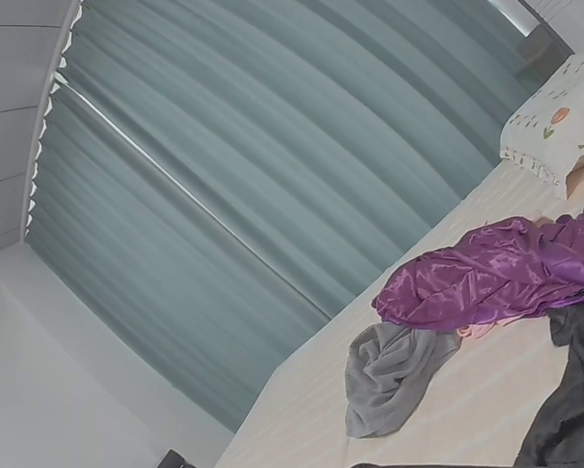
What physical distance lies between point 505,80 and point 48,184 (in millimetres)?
3123

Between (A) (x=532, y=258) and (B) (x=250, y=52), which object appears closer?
(A) (x=532, y=258)

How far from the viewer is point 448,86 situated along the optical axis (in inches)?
54.99

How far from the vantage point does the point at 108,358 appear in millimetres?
2586

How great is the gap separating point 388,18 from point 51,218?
283.0cm

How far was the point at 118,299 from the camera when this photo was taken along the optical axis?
2.616m

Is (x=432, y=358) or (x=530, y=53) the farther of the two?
(x=530, y=53)

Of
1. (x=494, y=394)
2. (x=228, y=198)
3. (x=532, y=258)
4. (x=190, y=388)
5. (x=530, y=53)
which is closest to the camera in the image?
(x=494, y=394)

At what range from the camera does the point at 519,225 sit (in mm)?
418

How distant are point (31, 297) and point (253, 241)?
7.158ft

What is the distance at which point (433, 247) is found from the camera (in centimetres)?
103.4

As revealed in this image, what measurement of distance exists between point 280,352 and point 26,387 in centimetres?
218.4

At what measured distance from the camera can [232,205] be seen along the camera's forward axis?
1960 mm

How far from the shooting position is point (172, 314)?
95.77 inches

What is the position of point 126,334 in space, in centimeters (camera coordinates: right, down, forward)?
(-145.9, 80.7, 273.7)

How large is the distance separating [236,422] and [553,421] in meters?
2.875

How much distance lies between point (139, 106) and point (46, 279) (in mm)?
1898

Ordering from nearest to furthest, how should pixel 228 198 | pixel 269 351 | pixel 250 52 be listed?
1. pixel 250 52
2. pixel 228 198
3. pixel 269 351

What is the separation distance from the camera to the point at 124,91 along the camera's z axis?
1994 millimetres

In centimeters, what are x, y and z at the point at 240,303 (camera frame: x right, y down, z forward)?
(-33.3, 43.5, 215.3)

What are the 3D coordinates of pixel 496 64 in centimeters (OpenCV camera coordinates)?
(84.1, -77.2, 129.3)

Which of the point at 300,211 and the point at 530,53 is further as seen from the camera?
the point at 300,211

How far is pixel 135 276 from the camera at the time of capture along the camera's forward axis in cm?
244.8
